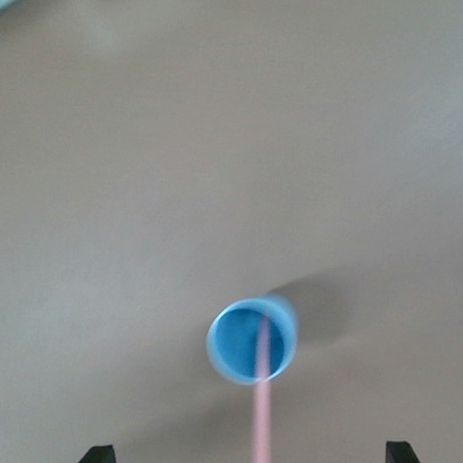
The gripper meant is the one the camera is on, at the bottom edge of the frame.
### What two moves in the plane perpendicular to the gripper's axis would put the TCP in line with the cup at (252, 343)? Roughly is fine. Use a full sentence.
The alignment correction needed for the cup at (252, 343) in gripper coordinates is 2 cm left and 4 cm down.

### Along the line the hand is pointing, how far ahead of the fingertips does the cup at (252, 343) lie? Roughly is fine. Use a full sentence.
Projected onto the approach axis, the distance from the fingertips to the cup at (252, 343) comes to 33 cm.

